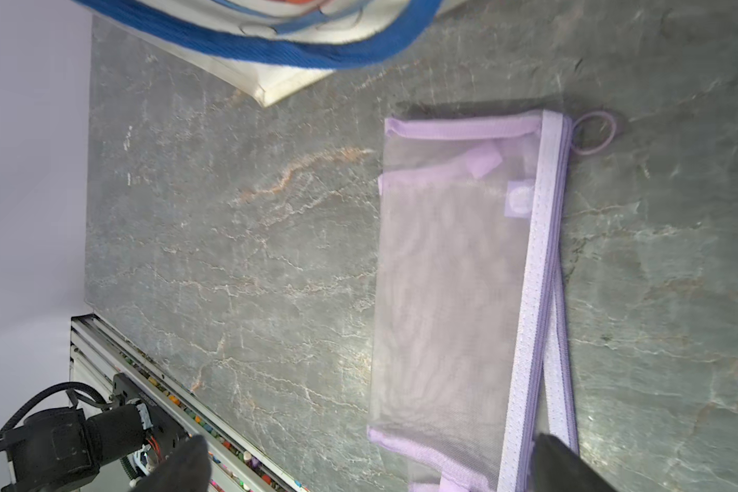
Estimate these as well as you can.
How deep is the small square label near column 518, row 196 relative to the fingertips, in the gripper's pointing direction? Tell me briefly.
Looks like 145mm.

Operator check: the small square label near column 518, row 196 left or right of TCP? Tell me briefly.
Should be right.

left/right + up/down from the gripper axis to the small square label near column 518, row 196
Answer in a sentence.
It's 90mm right and 25mm up.

